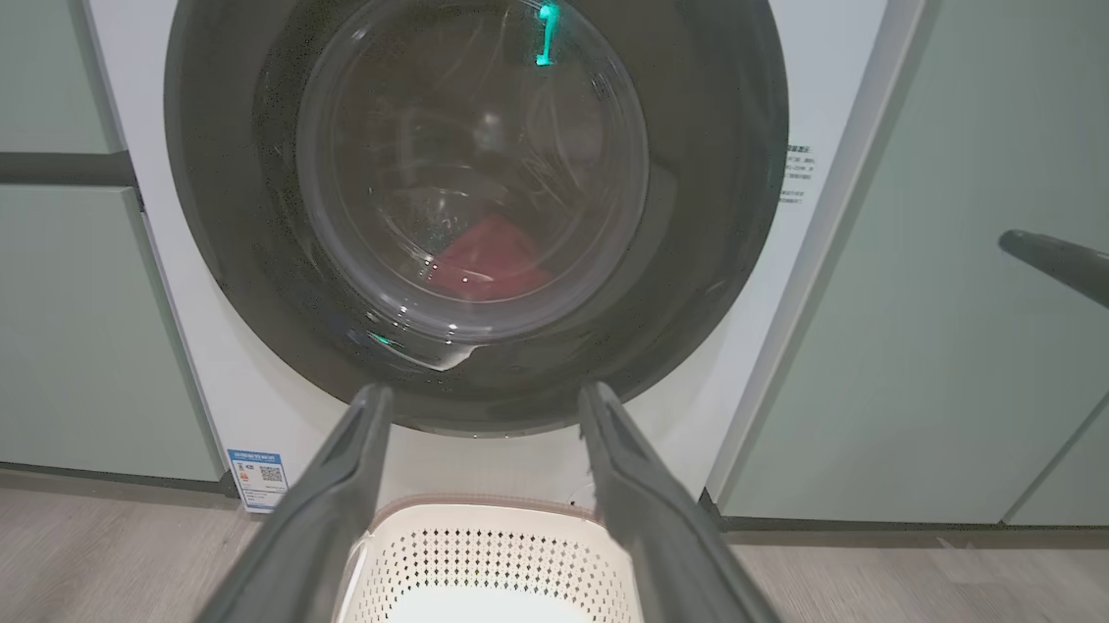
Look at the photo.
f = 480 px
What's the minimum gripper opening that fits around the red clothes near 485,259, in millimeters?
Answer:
103 millimeters
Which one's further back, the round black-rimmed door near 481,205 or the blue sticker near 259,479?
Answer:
the blue sticker
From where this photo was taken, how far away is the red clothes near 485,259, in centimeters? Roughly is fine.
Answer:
47 centimeters
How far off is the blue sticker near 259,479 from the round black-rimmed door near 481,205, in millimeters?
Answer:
460 millimeters
